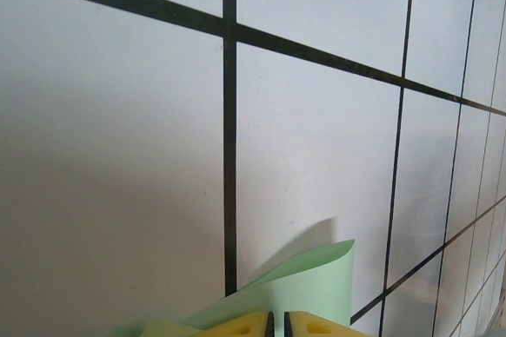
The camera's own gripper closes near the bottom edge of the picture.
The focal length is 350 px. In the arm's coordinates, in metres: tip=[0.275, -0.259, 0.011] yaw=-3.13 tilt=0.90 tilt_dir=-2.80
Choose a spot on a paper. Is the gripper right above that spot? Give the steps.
Paper: pixel (319, 281)
Where the gripper would land: (270, 321)
Error right in the picture ≈ 0.020 m
Error up in the picture ≈ 0.006 m
Picture right, in the arm's axes = (cos(yaw), sin(yaw)) = (cos(-3.13), sin(-3.13)) = (-1.000, -0.012)
Picture up, in the arm's axes = (-sin(yaw), cos(yaw)) = (0.012, -1.000)
Move = error right × picture right + error up × picture up = 0.020 × (-1.000, -0.012) + 0.006 × (0.012, -1.000) = (-0.020, -0.006) m
Goal = tip + move = (0.275, -0.259) + (-0.020, -0.006) = (0.255, -0.265) m
Distance to move = √((-0.020)² + (-0.006)²) = 0.021 m
Lined up (within 0.02 m)? 0.021 ≥ 0.02, so no
